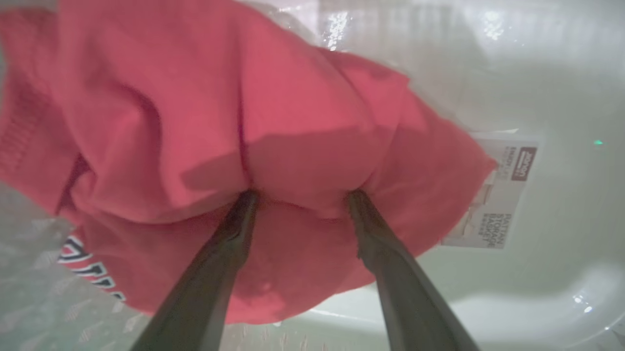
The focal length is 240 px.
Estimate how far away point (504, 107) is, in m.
0.11
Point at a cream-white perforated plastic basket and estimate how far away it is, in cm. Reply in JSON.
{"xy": [562, 243], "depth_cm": 11.7}
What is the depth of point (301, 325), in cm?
17.0
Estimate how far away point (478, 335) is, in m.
0.15
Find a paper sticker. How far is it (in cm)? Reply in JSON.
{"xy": [502, 195], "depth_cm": 11.9}
